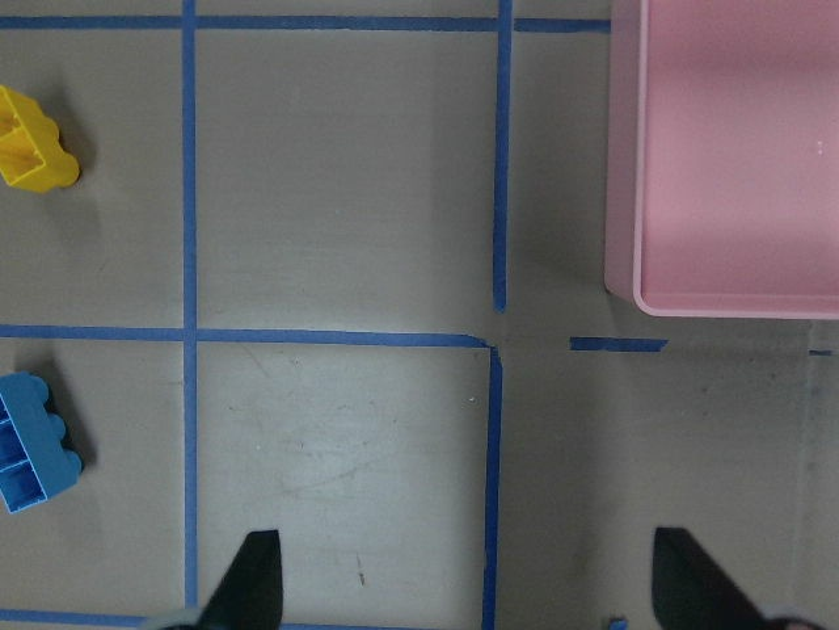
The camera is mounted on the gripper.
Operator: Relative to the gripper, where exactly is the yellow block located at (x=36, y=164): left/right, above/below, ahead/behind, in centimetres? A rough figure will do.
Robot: left: 29, up: 14, forward: 29
